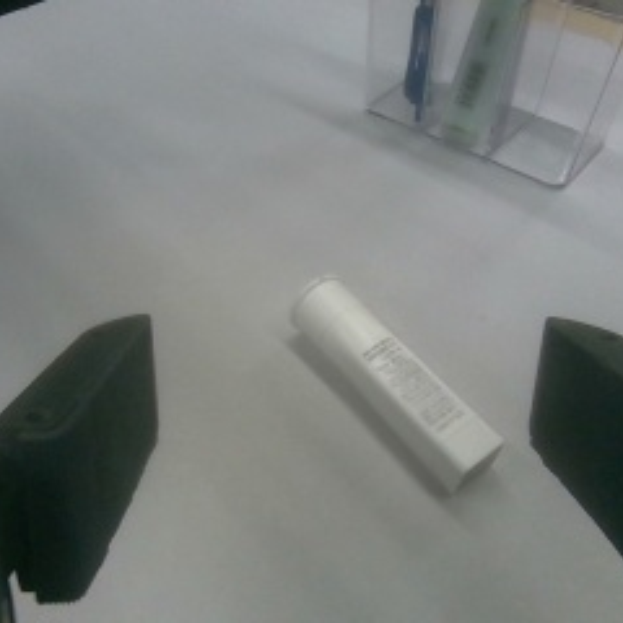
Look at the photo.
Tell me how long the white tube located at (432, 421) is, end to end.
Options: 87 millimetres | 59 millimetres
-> 87 millimetres
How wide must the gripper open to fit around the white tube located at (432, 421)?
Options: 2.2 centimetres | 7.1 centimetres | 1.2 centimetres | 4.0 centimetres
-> 2.2 centimetres
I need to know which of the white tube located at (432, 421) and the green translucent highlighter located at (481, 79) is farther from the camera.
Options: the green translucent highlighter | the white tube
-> the green translucent highlighter
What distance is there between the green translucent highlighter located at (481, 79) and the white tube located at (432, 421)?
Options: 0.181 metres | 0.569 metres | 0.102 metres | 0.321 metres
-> 0.181 metres
